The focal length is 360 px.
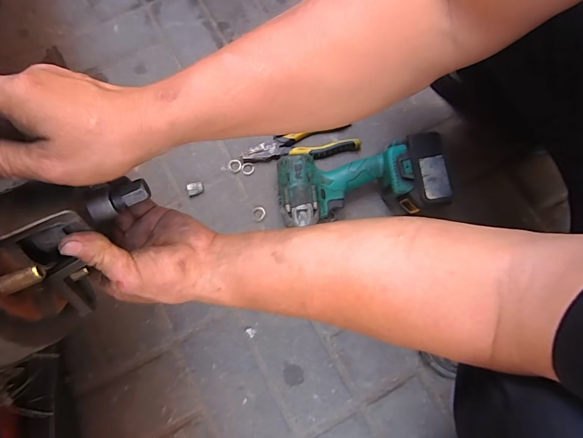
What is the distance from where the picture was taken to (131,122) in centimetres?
21.8

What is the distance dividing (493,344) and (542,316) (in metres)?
0.034

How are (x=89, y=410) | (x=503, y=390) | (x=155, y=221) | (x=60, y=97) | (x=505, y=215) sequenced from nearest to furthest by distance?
(x=60, y=97) → (x=503, y=390) → (x=155, y=221) → (x=89, y=410) → (x=505, y=215)

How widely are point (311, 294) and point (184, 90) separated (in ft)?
0.540

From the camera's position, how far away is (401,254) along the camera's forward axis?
251mm

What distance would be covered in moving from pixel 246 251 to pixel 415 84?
175mm

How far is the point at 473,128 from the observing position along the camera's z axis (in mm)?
629

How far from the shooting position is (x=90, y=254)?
248 millimetres

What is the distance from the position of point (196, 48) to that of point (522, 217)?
61.7 centimetres

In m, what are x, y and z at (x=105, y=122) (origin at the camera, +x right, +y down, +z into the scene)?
(-0.116, -0.060, 0.211)

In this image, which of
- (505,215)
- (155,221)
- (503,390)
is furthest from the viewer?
(505,215)

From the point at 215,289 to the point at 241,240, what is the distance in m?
0.045

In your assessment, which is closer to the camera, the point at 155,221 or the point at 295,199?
the point at 155,221

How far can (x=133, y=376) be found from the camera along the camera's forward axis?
1.625 feet

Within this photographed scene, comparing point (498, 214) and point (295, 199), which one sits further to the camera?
point (498, 214)

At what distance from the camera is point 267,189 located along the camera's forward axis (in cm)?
58.9

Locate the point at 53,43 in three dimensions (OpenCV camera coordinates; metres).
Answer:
(-0.446, -0.328, 0.627)

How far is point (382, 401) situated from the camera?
519 mm

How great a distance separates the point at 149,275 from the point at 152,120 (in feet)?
0.373

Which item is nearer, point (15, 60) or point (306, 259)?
point (306, 259)

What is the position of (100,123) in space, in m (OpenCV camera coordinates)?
(-0.118, -0.059, 0.210)

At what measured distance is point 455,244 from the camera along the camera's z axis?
0.815ft

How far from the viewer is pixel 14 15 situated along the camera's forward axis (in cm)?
63.5
